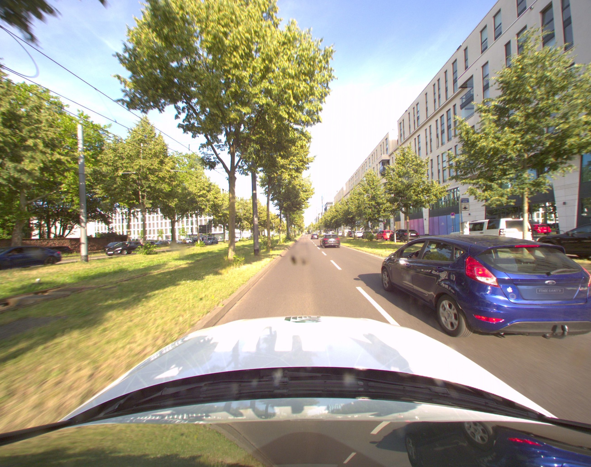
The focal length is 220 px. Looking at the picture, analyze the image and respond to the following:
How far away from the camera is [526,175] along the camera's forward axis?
8.95m

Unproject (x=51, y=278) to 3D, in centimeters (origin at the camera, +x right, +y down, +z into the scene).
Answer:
(-930, 173, 829)

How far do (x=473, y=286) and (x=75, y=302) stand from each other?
7743 mm

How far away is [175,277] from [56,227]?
146ft

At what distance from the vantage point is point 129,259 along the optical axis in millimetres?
15633

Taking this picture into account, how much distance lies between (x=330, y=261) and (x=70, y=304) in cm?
960

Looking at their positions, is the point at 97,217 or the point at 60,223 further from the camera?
the point at 60,223

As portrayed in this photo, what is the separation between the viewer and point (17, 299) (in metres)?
5.66

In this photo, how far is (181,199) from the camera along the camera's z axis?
28779 mm

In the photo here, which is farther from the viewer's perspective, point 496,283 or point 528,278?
point 496,283

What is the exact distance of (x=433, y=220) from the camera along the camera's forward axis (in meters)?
37.7

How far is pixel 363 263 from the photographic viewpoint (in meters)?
10.6

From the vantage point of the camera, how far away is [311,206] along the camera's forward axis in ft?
89.1

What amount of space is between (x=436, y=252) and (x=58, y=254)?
2165 cm

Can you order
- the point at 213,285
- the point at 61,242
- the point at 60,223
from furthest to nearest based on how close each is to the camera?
1. the point at 60,223
2. the point at 61,242
3. the point at 213,285

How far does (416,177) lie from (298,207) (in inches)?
538

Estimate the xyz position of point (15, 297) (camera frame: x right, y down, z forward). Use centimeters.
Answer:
(-737, 167, 573)

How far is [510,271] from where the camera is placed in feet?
8.16

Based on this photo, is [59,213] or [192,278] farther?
[59,213]

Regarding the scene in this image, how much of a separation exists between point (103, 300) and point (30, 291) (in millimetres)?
3415

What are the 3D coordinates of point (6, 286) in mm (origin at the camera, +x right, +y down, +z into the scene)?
(-9381, 1721, 7072)

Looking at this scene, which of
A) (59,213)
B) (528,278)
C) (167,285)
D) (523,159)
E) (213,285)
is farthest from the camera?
(59,213)

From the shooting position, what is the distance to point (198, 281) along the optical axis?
23.4 feet
